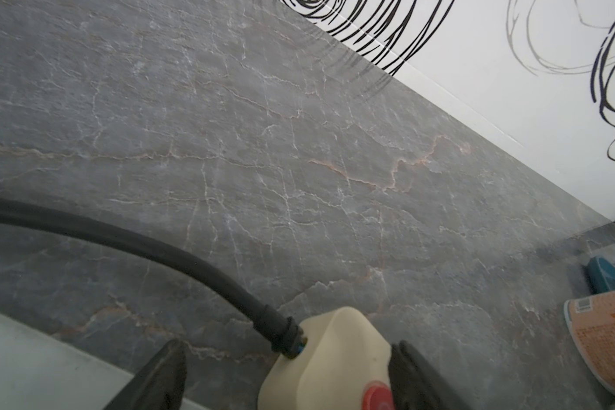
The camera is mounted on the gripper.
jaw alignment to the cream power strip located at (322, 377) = 1.1 cm to the right, then 1.0 cm down
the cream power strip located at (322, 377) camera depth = 9.7 cm
